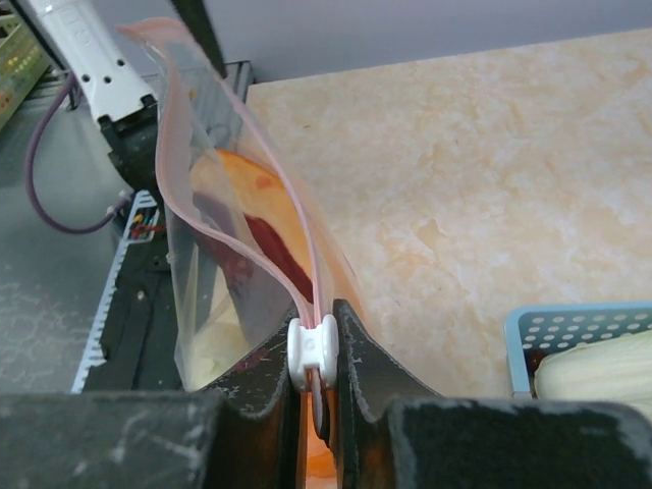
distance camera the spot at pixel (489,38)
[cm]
about 70.1 centimetres
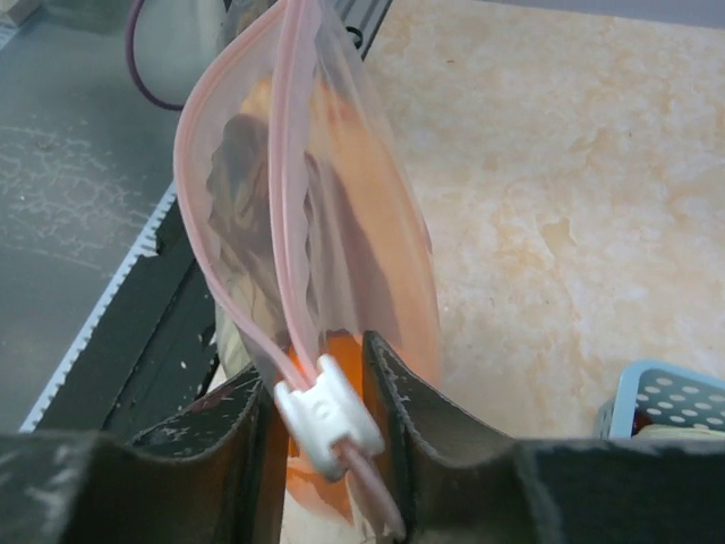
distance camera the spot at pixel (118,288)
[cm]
about 43.6 centimetres
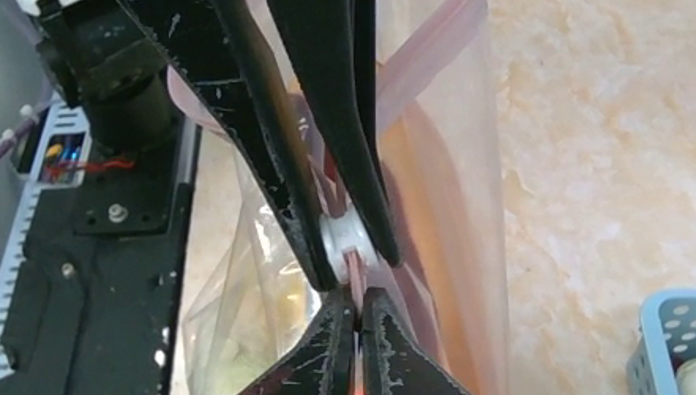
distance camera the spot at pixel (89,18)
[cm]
about 44.0 centimetres
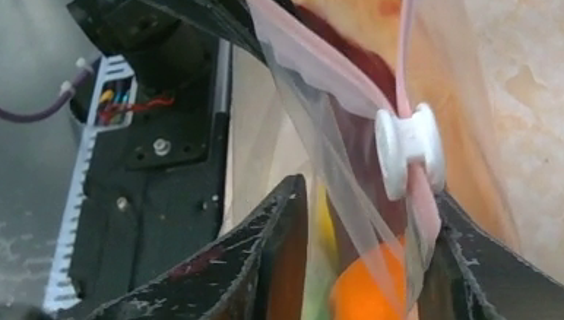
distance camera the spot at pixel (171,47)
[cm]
about 53.0 centimetres
